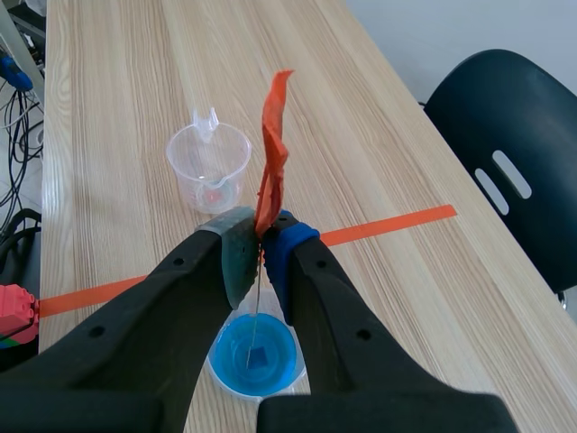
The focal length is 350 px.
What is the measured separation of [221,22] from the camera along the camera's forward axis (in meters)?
0.693

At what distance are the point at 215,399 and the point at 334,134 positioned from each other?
403 mm

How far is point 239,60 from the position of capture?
63.5cm

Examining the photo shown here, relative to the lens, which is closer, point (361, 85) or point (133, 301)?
point (133, 301)

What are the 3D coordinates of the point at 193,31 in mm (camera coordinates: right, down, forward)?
(-192, -349, 665)

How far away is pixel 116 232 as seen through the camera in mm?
430

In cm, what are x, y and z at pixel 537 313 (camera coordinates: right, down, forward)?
(30.6, 12.4, 43.8)

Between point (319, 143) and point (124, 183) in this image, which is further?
point (319, 143)

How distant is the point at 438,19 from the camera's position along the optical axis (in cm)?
89.8

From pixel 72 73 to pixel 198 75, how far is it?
0.201 metres

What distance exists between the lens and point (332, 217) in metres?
0.479

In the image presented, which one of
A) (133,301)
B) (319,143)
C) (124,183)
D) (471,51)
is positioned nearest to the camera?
(133,301)

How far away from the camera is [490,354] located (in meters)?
0.404

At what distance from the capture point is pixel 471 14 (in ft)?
2.842

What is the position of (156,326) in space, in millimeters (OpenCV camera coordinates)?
(-28, 23, 72)

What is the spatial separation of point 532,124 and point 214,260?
2.302 ft

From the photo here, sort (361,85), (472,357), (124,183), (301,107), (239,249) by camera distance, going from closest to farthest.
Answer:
(239,249)
(472,357)
(124,183)
(301,107)
(361,85)

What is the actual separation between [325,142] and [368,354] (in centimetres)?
51.1

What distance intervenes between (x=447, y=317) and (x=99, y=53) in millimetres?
681

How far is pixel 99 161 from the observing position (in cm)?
48.2

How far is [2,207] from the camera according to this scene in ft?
1.777

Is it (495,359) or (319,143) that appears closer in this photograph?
(495,359)

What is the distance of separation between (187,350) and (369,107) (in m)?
0.586
